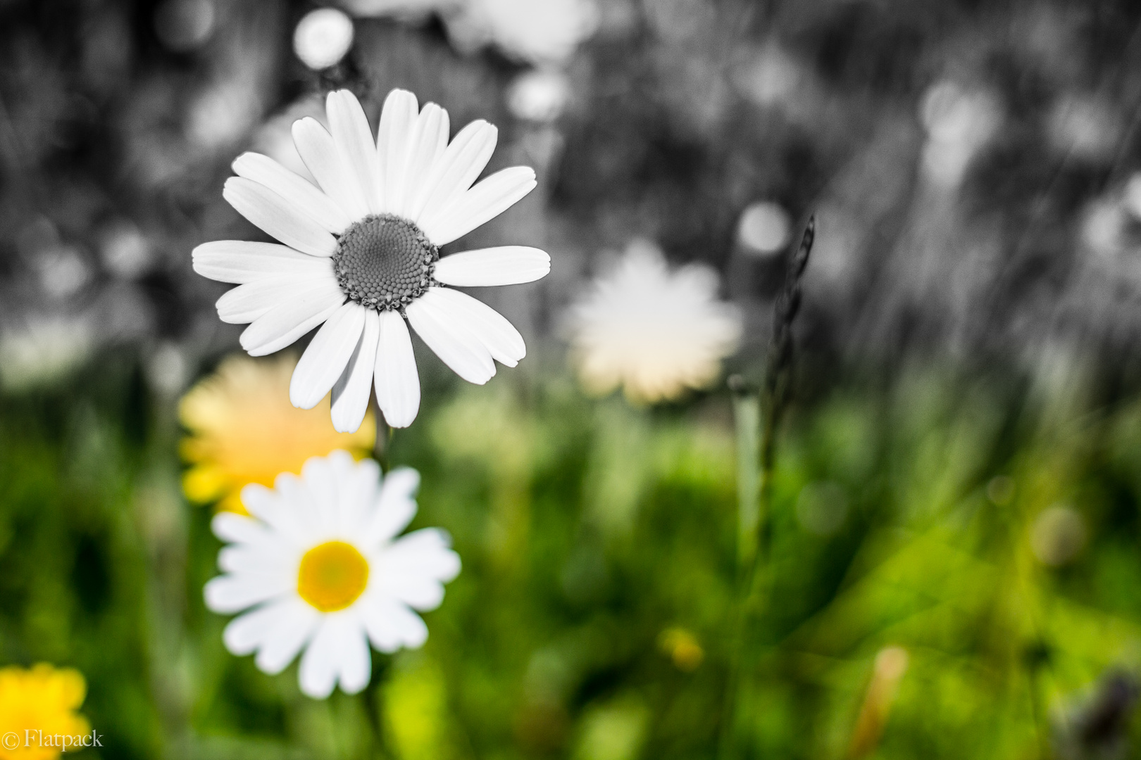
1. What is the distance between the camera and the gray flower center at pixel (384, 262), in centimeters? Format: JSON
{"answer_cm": 13.7}
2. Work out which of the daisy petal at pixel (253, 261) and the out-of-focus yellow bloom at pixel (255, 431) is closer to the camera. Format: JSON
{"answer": "daisy petal"}
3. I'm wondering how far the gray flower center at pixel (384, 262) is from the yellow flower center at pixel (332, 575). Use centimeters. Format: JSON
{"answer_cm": 4.8}
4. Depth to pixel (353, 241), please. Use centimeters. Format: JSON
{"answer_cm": 13.8}
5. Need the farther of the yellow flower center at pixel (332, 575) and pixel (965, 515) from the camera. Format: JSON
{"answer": "pixel (965, 515)"}
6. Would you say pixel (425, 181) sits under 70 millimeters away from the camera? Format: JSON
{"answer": false}
